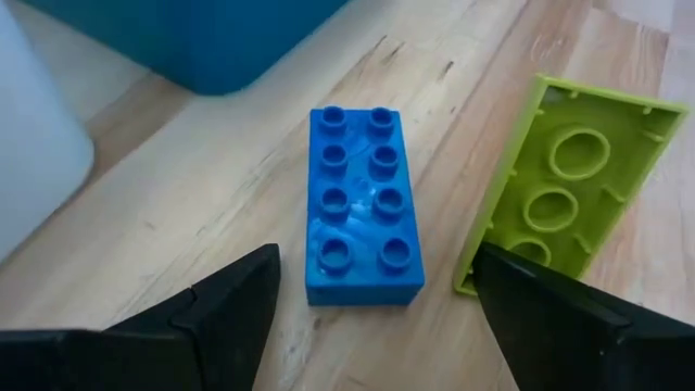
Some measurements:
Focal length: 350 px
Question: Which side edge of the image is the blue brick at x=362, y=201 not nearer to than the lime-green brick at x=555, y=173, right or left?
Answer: right

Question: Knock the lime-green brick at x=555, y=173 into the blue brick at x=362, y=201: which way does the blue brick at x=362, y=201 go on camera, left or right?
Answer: left

